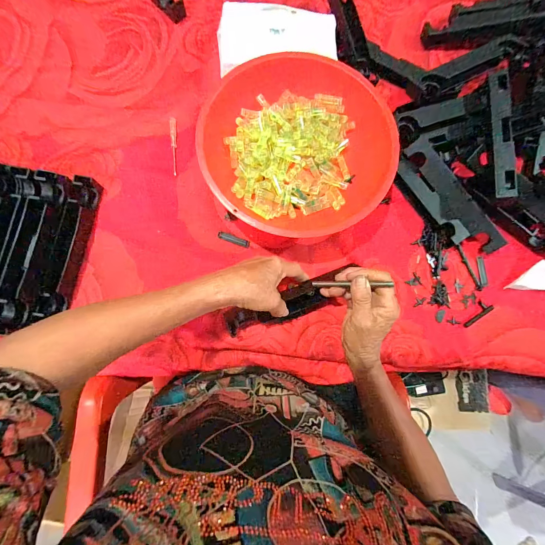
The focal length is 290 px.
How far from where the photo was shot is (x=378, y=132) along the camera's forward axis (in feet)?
1.254

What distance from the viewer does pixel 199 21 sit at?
0.465 metres

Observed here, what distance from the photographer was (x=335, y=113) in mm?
420

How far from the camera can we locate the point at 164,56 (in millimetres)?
456

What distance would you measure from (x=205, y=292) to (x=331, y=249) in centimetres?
21.9

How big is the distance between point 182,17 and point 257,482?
2.042ft

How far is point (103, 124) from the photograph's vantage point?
42.7 cm

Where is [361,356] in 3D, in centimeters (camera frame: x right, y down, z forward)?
(10.6, 10.1, 34.7)

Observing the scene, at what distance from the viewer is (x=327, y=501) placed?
0.207m

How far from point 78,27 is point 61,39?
3.1 centimetres

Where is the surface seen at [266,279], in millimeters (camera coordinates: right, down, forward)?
(-6, 8, 314)

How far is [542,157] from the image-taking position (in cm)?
45.8

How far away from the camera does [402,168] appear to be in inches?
17.20

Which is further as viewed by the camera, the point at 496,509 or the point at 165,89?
the point at 496,509

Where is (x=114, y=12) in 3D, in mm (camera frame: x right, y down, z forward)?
(-247, -405, 454)

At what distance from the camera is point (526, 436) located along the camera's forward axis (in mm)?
869

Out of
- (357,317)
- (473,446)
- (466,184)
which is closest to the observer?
(357,317)

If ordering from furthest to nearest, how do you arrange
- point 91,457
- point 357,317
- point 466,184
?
point 466,184, point 91,457, point 357,317

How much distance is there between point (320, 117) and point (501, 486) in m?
1.149

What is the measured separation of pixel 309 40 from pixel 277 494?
0.519 meters

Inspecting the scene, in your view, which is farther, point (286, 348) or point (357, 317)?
point (286, 348)

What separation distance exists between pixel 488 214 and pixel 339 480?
40.7cm

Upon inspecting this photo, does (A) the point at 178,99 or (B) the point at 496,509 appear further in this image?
(B) the point at 496,509
